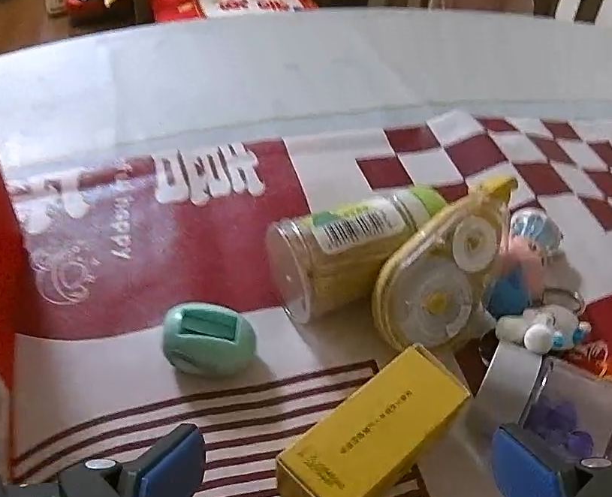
Comparing the spot at pixel (105, 12) and the spot at pixel (239, 491), the smaller distance from the camera belongs to the spot at pixel (239, 491).
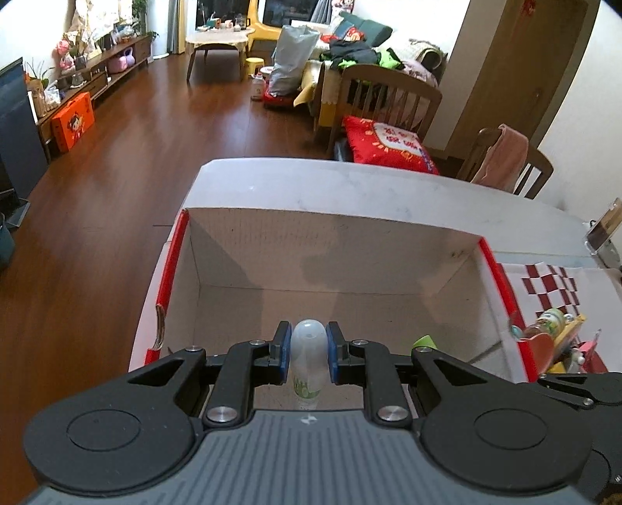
Comparing the spot at pixel (343, 209) and the spot at pixel (389, 403), the smaller distance from the camera belongs to the spot at pixel (389, 403).
